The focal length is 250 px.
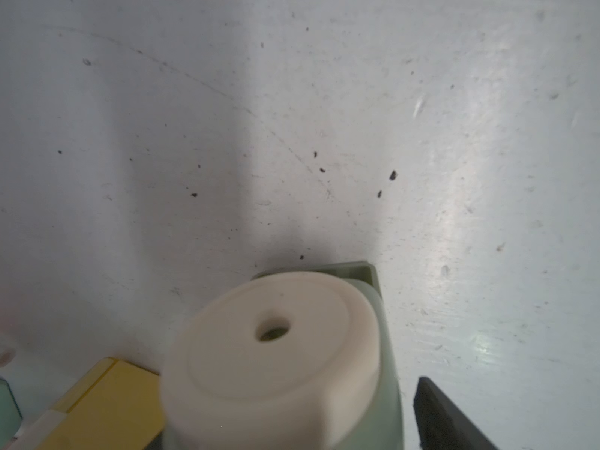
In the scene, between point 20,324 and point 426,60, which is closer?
point 426,60

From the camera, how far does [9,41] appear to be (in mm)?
105

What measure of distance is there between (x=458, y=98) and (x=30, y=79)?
171 mm

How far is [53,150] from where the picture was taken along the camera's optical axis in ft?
0.39

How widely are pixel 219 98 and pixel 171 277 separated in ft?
0.29

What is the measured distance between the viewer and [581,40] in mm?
79

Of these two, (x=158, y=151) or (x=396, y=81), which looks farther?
(x=158, y=151)

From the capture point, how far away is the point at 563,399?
0.418 ft

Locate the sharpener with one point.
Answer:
[275, 363]

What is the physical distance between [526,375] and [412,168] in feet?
0.39

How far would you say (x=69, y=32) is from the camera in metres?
0.10

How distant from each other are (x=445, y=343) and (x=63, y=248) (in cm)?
21.0

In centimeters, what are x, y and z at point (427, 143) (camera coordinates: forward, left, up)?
(9.5, -4.7, 2.8)

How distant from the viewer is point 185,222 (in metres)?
0.12

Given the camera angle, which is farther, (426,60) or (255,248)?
(255,248)

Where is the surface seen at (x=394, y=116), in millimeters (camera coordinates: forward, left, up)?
(93, -34, 37)

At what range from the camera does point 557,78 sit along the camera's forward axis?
8.3 centimetres

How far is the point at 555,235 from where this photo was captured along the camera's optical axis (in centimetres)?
9.9
